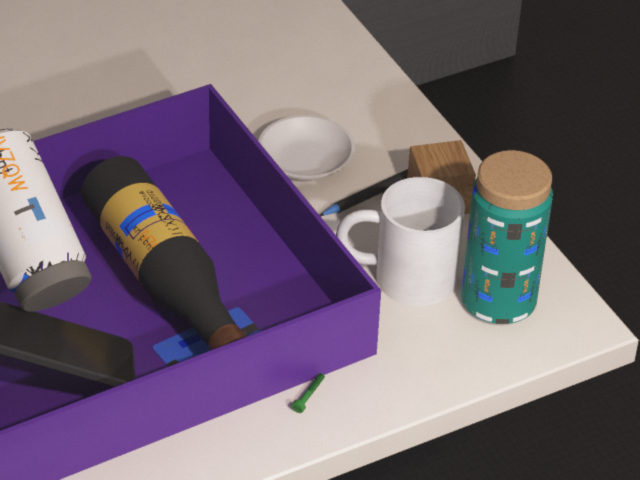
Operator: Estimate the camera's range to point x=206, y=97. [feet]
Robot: Roughly 5.8 feet.
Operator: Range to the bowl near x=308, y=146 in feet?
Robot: Roughly 6.0 feet.
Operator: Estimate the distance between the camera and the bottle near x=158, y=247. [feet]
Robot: Roughly 5.4 feet.
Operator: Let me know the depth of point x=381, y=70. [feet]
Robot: Roughly 6.3 feet.
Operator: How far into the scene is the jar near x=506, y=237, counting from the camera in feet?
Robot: Roughly 5.2 feet.
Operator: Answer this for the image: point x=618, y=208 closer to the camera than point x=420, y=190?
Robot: No.
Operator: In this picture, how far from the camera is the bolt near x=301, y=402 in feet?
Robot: Roughly 5.2 feet.
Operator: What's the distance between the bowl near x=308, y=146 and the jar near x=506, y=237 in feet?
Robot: Roughly 1.0 feet.
